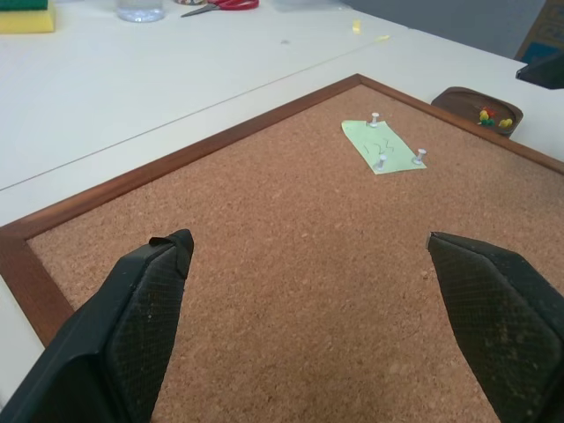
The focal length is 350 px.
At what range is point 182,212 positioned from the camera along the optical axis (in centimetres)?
23.0

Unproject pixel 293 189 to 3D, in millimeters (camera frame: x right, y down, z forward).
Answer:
(8, -18, 257)

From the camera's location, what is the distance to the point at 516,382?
0.07 metres

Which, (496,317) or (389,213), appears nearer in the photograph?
(496,317)

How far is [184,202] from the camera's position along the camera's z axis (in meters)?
0.24

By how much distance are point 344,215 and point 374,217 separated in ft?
0.07

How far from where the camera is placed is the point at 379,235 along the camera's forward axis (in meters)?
0.23

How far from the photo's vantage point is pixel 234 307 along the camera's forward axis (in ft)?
0.60

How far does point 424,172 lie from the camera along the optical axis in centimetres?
28.7

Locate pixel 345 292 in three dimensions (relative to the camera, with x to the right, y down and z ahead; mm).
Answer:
(35, 44, 197)

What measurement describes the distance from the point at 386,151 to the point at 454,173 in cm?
5.9

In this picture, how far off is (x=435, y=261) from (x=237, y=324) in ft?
0.36

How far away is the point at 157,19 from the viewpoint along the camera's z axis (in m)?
0.53

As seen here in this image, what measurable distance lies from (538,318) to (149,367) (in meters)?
0.07

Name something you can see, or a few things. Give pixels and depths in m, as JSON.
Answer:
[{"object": "tray", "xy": [454, 99], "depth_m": 0.402}]

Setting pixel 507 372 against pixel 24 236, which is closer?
pixel 507 372

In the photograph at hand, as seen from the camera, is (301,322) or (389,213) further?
(389,213)

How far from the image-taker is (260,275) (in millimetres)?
200
